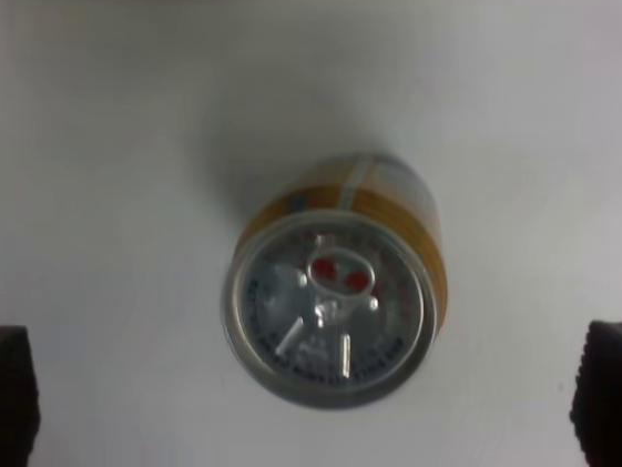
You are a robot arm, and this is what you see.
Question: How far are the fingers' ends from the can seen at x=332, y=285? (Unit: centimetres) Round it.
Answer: ~7 cm

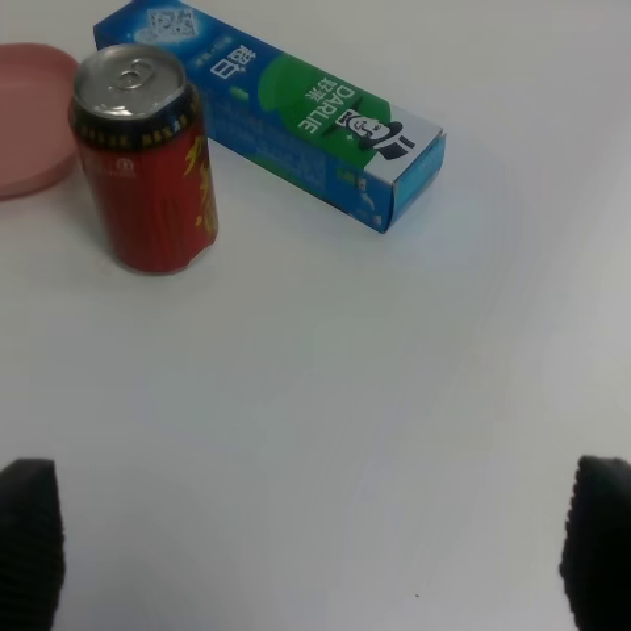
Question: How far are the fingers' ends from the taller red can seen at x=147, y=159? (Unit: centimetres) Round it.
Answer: ~30 cm

